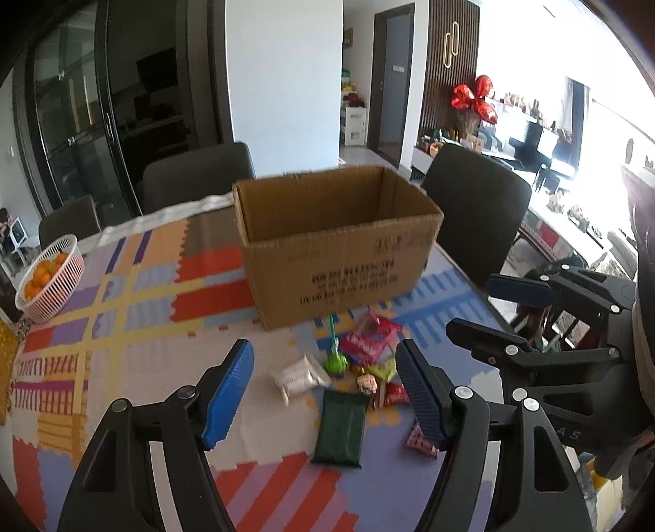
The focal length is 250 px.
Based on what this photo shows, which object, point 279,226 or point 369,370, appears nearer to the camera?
point 369,370

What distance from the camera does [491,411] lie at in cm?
6.5

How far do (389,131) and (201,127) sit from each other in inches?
107.51

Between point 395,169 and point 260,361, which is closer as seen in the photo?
point 260,361

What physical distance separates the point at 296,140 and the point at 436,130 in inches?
66.76

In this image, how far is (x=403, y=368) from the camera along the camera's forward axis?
0.10 meters

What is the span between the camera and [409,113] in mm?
2110

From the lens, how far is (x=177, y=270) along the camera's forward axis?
411mm

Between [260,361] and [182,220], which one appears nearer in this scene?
[260,361]

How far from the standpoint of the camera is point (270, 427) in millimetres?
239

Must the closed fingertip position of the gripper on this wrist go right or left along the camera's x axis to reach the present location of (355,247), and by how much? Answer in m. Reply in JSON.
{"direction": "right", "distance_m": 0.032}

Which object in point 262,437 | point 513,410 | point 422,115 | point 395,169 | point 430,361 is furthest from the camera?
point 395,169

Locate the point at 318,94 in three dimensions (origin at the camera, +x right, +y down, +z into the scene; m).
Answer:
(-0.031, -0.982, 1.081)

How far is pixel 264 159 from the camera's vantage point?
50.02 inches

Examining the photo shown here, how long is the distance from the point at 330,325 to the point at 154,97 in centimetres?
375.2

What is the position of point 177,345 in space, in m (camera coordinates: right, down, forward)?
(-0.208, 0.095, 0.304)

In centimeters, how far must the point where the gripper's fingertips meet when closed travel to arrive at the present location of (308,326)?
20.9

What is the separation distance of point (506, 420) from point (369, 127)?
3758 millimetres

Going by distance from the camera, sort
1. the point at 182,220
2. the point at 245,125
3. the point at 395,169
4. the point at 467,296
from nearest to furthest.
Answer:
1. the point at 467,296
2. the point at 182,220
3. the point at 245,125
4. the point at 395,169

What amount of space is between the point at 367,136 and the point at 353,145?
0.25 meters

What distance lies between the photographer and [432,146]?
192.3 cm

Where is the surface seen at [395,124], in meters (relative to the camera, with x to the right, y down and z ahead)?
(0.962, -2.085, 2.843)

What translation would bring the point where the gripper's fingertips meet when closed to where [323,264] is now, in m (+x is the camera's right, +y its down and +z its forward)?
(-0.001, -0.050, 0.132)

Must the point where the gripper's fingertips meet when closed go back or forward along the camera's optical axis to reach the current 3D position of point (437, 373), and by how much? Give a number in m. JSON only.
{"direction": "back", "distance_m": 0.044}

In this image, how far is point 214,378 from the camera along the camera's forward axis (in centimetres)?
8.4

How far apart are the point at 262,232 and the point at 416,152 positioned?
2363mm

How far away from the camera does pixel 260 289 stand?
0.858 feet
